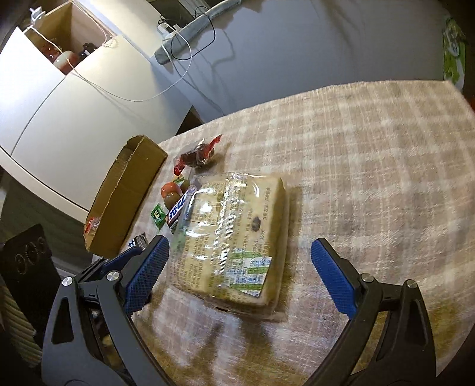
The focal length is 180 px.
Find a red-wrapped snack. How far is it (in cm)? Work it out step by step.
Position in the image: (195, 156)
Edges: (193, 143), (203, 165)
Size in pixels = sqrt((203 - 193)**2 + (165 - 143)**2) = 24 px
Real size ~ 3.3 cm
Distance from the camera = focal length * real size / size in pixels = 180 * 3.3 / 24 = 24.8 cm
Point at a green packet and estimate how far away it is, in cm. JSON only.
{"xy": [159, 216], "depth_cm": 26.2}
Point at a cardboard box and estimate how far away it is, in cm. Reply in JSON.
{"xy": [126, 184], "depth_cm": 28.7}
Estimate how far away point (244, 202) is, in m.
0.138
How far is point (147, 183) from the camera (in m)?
0.324
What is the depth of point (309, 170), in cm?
16.8
